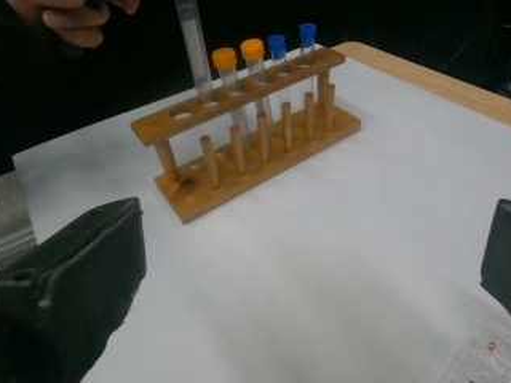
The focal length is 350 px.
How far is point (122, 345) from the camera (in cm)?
25.2
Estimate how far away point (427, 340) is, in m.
0.240
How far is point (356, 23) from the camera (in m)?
1.478
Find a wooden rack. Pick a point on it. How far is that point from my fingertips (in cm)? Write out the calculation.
Where the fingertips would meet: at (304, 211), depth ≈ 11.2 cm
Wooden rack: at (202, 184), depth ≈ 35.3 cm
Ahead = object depth − fingertip depth = 35.3 − 11.2 = 24.1 cm
Right of the fingertips ≈ -8.5 cm
Down from the fingertips ≈ -1.3 cm
Distance = √(ahead² + right² + down²) = √(24.1² + (-8.5)² + (-1.3)²) = 25.6 cm
